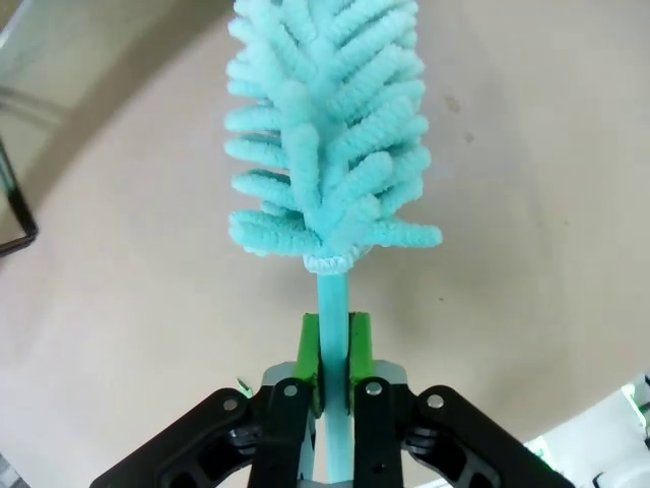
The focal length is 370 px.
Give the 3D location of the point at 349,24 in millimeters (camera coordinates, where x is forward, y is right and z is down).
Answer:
(91, 7, -65)

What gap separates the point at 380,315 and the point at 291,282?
63 mm

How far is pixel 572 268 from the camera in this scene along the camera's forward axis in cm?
20.9

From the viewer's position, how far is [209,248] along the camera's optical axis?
0.794 ft

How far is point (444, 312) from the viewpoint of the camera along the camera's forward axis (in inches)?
9.12

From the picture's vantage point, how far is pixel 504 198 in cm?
20.3

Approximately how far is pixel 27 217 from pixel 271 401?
321 mm

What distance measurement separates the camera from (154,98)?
214mm

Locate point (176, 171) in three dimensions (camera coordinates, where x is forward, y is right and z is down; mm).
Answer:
(228, -100, -54)

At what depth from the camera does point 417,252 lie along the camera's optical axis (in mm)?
222

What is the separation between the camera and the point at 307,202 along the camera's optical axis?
0.102m

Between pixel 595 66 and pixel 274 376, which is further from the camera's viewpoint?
pixel 595 66

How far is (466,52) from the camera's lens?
180 mm

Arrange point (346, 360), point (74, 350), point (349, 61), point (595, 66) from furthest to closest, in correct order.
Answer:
point (74, 350)
point (595, 66)
point (346, 360)
point (349, 61)

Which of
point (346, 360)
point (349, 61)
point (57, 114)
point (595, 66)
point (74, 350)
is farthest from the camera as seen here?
point (74, 350)

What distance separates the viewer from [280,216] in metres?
0.111

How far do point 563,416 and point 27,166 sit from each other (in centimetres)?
52.3

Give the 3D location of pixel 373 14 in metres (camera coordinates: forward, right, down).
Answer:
(0.091, 0.014, -0.069)

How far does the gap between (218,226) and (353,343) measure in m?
0.147

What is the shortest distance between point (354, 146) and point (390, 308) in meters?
0.159

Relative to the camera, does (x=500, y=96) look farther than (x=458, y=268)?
No

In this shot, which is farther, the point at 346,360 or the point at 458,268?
the point at 458,268

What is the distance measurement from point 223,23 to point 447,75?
0.140 m
